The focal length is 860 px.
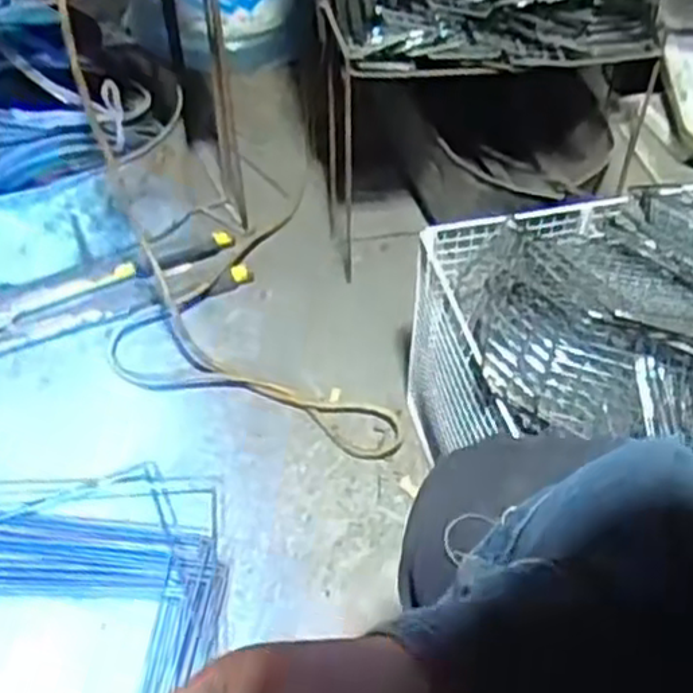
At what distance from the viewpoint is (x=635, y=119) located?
1.01 metres

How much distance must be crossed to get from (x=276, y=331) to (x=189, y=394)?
0.415 feet

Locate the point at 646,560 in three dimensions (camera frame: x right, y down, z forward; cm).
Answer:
(10.6, 7.6, 29.0)

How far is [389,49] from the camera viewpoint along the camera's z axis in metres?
0.83

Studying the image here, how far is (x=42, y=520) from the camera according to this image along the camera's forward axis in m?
0.86

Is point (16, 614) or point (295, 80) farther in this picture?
point (295, 80)

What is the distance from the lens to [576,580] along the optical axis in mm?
283

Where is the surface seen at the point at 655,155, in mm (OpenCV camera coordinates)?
(351, -214, 965)

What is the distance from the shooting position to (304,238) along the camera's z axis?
1106 millimetres

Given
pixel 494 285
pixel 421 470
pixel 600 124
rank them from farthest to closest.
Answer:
pixel 600 124
pixel 421 470
pixel 494 285

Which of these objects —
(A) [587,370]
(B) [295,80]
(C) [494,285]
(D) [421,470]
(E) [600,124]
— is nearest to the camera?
(A) [587,370]

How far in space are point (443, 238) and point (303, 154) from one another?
0.50m

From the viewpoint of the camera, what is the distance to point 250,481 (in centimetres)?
90.5

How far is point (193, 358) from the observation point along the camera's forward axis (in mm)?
975

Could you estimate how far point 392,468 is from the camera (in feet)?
2.98

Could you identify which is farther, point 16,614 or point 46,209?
point 46,209

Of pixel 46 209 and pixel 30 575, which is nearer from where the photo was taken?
pixel 30 575

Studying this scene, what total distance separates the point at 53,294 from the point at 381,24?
473 mm

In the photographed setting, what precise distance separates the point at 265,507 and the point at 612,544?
2.043 feet

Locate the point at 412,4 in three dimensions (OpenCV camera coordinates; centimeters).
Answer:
(6.3, -30.5, 80.8)

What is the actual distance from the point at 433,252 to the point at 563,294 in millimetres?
145

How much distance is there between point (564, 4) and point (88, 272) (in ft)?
1.97

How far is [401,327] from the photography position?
106.1cm
